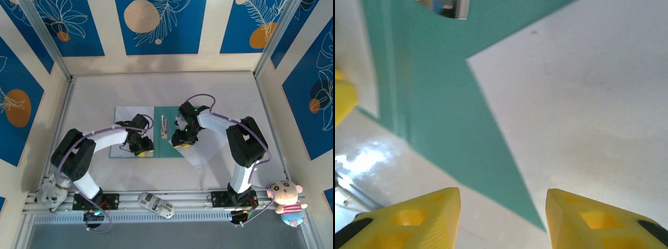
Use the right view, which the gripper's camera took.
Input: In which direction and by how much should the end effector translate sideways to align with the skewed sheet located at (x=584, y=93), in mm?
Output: right: 34
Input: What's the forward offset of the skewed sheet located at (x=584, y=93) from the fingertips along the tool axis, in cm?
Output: 1.4
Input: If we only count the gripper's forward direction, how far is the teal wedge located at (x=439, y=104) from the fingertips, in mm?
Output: 52
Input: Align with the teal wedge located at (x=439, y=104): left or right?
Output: left
